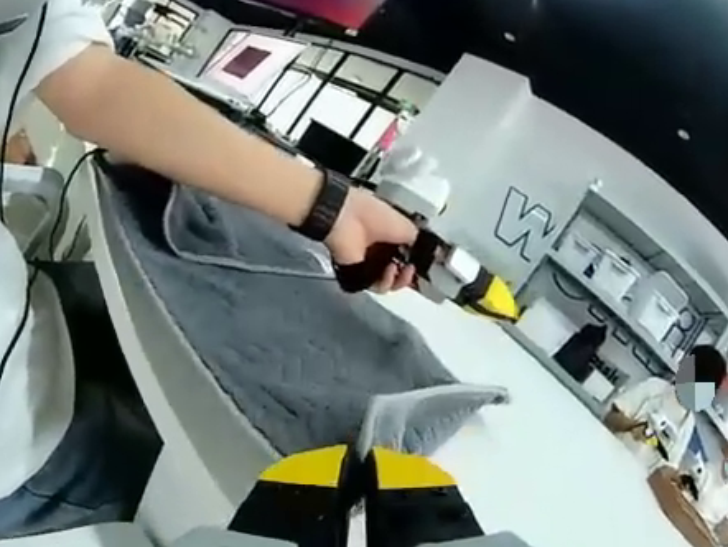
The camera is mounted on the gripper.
Tell me how far into the scene pixel [154, 297] sits, measured from the camera. Measure in mm. Answer in JSON.
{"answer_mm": 184}
the depth at pixel [536, 116], in mm? Answer in JSON.
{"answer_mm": 2659}
Estimate the distance between the camera and pixel [452, 195]. Measure in mm. Answer in JSON.
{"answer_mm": 2858}
Is pixel [518, 65] or is pixel [107, 470] the farther one from the camera? Answer in JSON.
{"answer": "pixel [518, 65]"}
Estimate the distance between the camera and pixel [84, 144]. Measure in mm. Answer in JSON.
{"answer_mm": 306}
How far is pixel [226, 412] from where the picture was taken, in mm? Answer in JSON.
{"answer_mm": 150}
